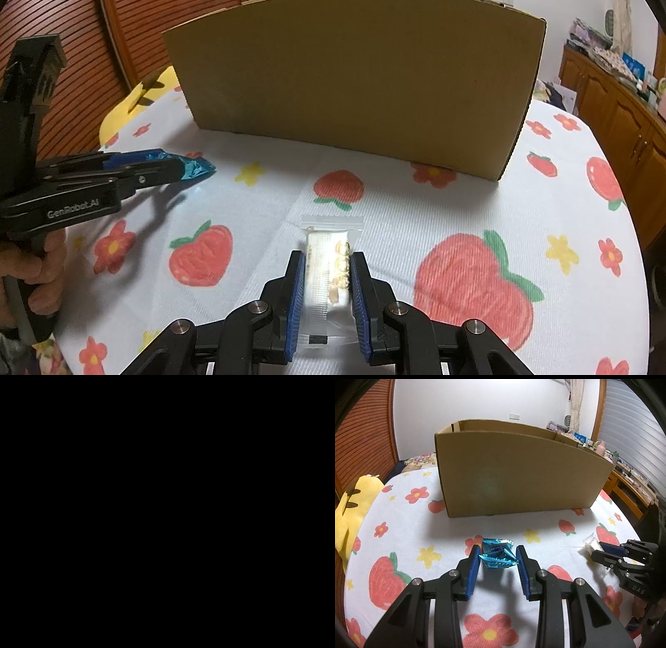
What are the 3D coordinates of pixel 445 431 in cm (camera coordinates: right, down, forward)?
(-6.8, -10.8, 12.4)

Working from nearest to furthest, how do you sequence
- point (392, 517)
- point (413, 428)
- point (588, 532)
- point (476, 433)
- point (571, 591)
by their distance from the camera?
point (571, 591), point (476, 433), point (392, 517), point (588, 532), point (413, 428)

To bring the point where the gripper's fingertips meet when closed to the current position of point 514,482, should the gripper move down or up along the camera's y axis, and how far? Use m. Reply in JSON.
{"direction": "up", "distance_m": 0.078}

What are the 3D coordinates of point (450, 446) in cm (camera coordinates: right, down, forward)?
(-4.8, -6.9, 10.5)

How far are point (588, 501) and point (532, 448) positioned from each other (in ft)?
0.636

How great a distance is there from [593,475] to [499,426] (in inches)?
10.26

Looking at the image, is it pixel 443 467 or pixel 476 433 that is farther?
pixel 443 467

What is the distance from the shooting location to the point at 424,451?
5.103 ft

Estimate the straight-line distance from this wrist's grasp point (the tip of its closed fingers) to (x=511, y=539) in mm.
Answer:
40

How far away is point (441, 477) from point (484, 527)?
0.088m

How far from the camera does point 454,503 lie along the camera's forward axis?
0.532ft

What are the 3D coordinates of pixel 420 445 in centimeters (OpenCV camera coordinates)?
(-120.8, -109.6, 145.1)

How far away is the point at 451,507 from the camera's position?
16.6 centimetres

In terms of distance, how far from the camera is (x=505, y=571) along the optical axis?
13.4 centimetres

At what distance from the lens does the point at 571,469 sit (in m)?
0.154

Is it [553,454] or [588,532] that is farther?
[588,532]

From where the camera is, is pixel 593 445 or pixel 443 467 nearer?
pixel 443 467

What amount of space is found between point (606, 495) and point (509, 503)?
0.388 meters

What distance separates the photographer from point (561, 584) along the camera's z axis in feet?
0.218

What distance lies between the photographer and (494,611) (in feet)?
0.331

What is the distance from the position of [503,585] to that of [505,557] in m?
0.041

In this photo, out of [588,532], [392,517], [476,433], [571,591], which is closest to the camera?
[571,591]

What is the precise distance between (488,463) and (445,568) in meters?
0.126

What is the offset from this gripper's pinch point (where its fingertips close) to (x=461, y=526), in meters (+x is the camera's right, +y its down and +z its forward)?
(-0.053, -0.020, 0.043)

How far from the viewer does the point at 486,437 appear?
0.106 m

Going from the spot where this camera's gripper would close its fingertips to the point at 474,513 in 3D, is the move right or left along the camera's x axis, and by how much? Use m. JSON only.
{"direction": "left", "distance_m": 0.036}

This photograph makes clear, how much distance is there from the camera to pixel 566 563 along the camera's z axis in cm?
14.6
